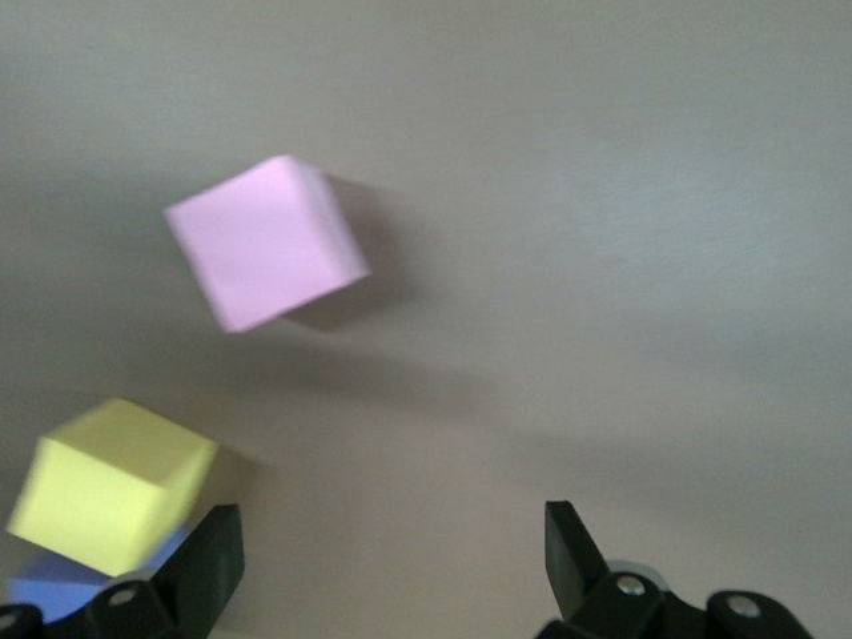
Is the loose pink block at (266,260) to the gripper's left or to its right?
left
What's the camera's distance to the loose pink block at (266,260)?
Approximately 23.1 cm.
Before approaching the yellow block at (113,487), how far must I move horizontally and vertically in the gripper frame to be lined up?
It's 14.6 cm to the left and 3.4 cm down in the gripper's frame.
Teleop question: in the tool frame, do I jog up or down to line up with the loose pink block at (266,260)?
The gripper should go up.
